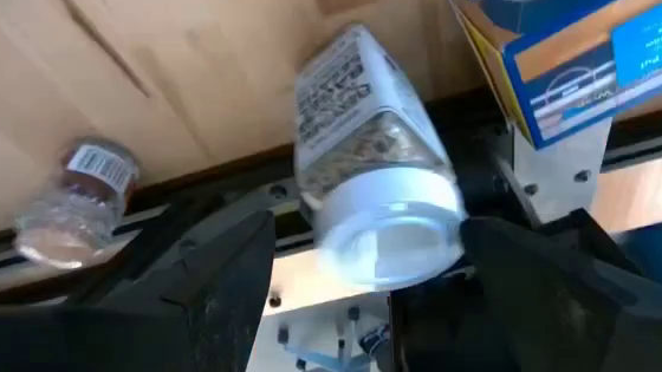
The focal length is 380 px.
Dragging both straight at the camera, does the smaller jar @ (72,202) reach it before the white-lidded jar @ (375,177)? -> no
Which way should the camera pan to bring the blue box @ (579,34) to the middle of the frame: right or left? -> right
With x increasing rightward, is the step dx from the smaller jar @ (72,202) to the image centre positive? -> yes
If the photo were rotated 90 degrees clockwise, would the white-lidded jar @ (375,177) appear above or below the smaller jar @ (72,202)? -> below
